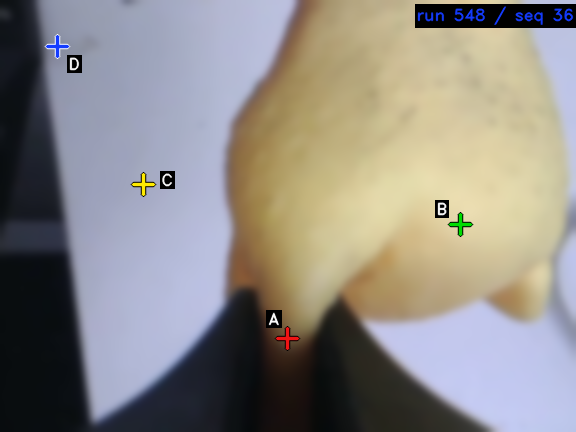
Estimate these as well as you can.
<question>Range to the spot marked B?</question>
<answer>Around 11.1 cm.</answer>
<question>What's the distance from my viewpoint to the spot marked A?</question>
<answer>Around 10.3 cm.</answer>
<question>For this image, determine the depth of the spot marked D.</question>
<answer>Around 45.5 cm.</answer>
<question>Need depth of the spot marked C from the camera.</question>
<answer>Around 42.7 cm.</answer>
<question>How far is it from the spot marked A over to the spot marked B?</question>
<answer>Around 4.0 cm.</answer>
